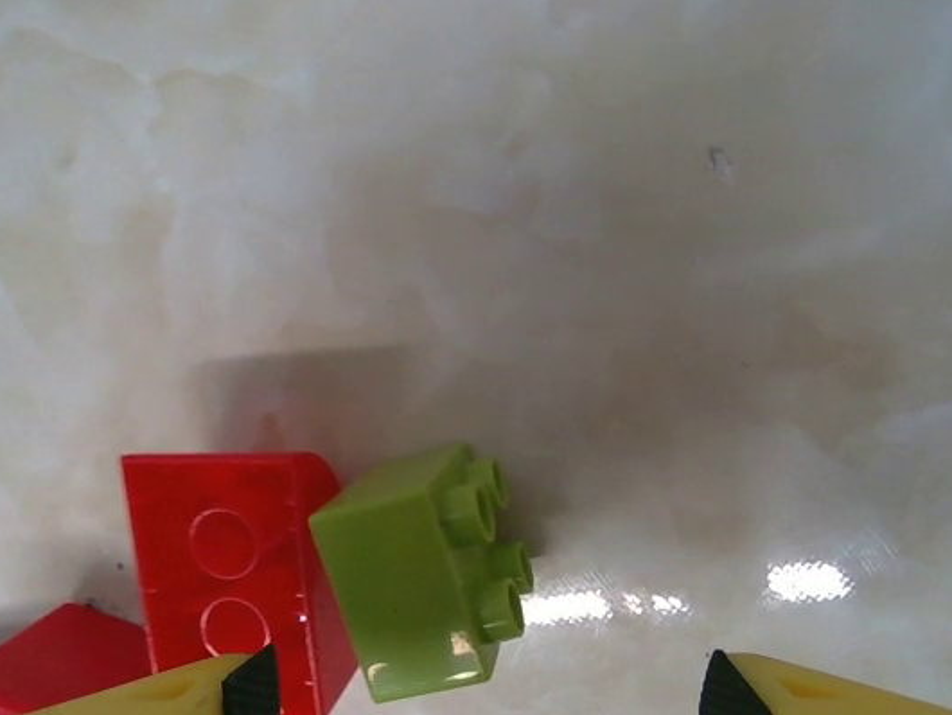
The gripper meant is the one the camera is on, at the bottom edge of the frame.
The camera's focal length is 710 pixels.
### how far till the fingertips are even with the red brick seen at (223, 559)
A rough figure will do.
3 centimetres

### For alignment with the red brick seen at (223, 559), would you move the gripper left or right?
left

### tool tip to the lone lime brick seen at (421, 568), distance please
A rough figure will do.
2 centimetres

